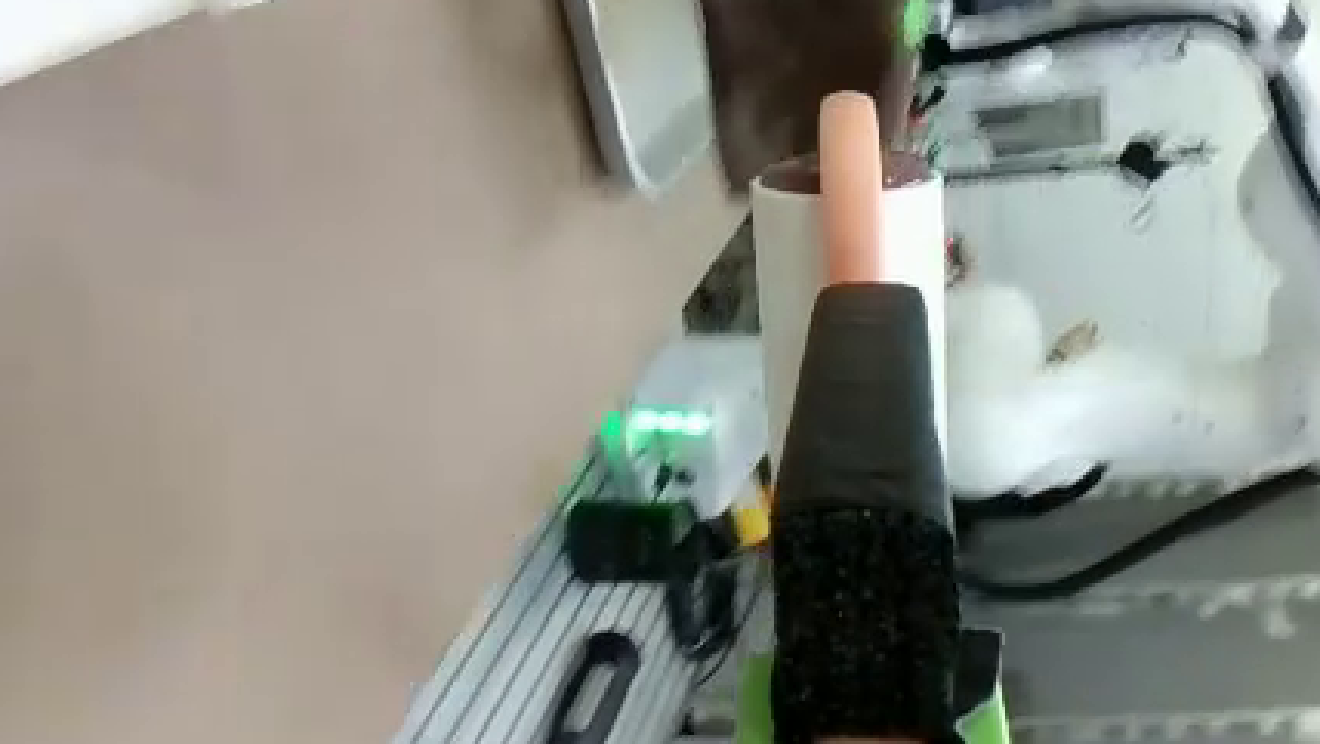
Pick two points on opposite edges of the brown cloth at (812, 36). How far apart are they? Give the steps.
Physical span ≈ 10.0 cm
Endpoints: (709, 50), (899, 26)
Span in pixels = √((899 - 709)² + (50 - 26)²) = 192 px
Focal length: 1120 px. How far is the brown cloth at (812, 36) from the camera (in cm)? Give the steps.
Depth = focal length × physical span / span in pixels = 1120 × 10.0 / 192 = 58.3 cm
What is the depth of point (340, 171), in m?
0.471
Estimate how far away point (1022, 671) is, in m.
3.591
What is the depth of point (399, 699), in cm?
48.7
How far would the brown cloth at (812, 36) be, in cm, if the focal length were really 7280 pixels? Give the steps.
Depth = focal length × physical span / span in pixels = 7280 × 10.0 / 192 = 379.2 cm
